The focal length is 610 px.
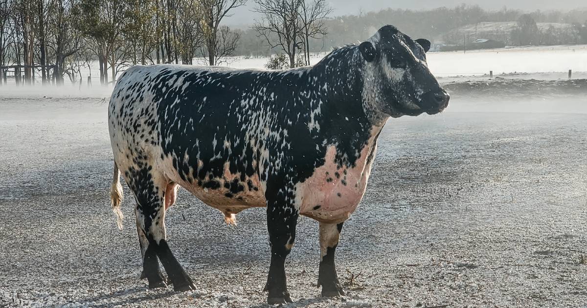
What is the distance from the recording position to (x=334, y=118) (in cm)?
467

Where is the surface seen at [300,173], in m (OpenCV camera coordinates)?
(0.05, 0.14, 4.58)

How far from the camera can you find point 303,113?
185 inches

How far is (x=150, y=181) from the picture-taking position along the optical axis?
5.41 m

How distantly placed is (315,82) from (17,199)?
6.36 metres

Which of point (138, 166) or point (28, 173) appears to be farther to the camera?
point (28, 173)

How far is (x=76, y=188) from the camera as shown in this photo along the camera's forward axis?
1002 cm

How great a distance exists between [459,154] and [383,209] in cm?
518

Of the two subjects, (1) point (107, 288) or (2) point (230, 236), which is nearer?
(1) point (107, 288)

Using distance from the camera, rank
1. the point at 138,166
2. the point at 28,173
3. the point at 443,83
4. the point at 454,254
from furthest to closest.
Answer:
1. the point at 443,83
2. the point at 28,173
3. the point at 454,254
4. the point at 138,166

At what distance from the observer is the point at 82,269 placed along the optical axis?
19.9ft

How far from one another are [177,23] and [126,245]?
45.1 meters

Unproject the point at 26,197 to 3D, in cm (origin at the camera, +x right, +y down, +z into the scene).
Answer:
(-409, 67, 941)

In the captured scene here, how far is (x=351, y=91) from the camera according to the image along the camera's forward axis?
184 inches

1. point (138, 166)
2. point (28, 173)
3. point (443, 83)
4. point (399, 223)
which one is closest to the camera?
point (138, 166)

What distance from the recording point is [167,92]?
17.7 ft

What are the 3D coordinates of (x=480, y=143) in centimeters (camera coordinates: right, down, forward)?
(451, -27, 1483)

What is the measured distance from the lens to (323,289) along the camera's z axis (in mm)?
5215

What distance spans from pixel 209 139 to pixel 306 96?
88cm

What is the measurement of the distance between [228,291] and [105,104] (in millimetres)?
30514

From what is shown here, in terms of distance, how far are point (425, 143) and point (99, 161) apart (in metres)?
7.62

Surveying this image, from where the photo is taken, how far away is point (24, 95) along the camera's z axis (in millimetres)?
41875

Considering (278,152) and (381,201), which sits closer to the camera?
(278,152)
